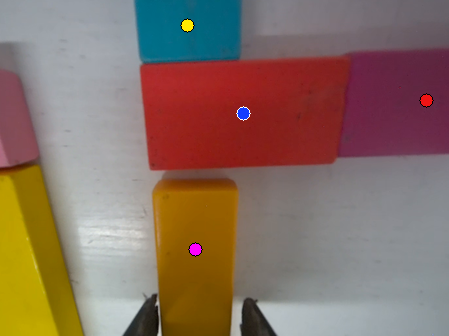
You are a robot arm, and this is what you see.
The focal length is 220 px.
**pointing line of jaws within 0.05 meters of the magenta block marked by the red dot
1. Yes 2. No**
2. No

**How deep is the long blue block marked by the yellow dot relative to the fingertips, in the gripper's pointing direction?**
0.009 meters

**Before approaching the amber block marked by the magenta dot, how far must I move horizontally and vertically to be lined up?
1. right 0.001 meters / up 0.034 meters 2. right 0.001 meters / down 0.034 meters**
1. right 0.001 meters / up 0.034 meters

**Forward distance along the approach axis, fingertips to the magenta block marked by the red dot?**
0.006 meters

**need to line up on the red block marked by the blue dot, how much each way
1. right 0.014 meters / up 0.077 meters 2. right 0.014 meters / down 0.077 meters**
1. right 0.014 meters / up 0.077 meters

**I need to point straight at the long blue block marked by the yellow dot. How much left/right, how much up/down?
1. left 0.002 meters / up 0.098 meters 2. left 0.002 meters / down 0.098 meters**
1. left 0.002 meters / up 0.098 meters

